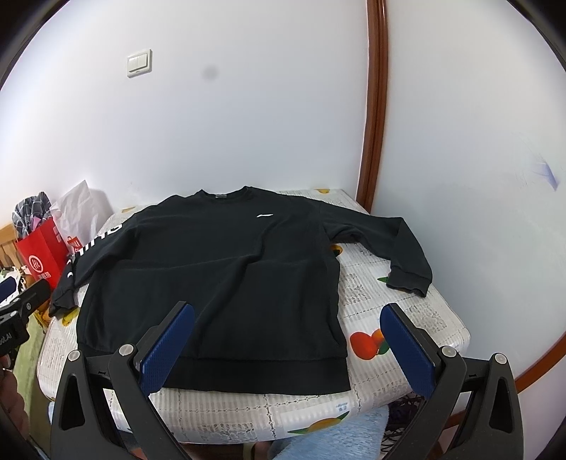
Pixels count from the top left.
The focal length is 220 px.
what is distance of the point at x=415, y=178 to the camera 57.9 cm.
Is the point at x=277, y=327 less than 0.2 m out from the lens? No.
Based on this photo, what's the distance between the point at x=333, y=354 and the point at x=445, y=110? 61.5 cm.
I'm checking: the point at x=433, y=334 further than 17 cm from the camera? Yes.
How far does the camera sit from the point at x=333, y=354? 29.1 cm.
